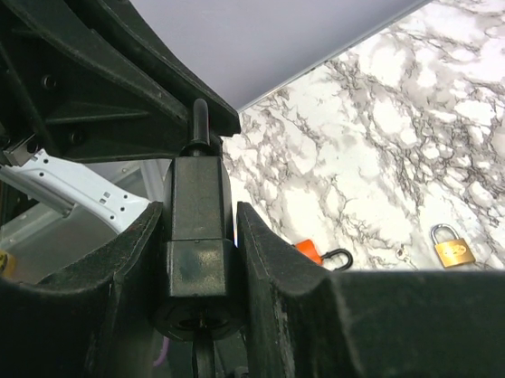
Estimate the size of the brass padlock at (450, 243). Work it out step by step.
True size ~ 5.8 cm
Opposite edges: (441, 224), (460, 264)
Size in the image = sqrt((460 - 441)**2 + (264 - 224)**2) = 44 px
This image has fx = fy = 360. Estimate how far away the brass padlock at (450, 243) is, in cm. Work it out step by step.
Depth = focal length * true size / size in the image = 360 * 5.8 / 44 = 47.5 cm
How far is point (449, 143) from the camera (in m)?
0.541
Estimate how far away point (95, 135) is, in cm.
17.3
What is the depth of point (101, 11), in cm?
14.6
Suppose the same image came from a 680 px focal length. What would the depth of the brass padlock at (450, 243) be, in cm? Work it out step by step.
Depth = focal length * true size / size in the image = 680 * 5.8 / 44 = 89.6 cm
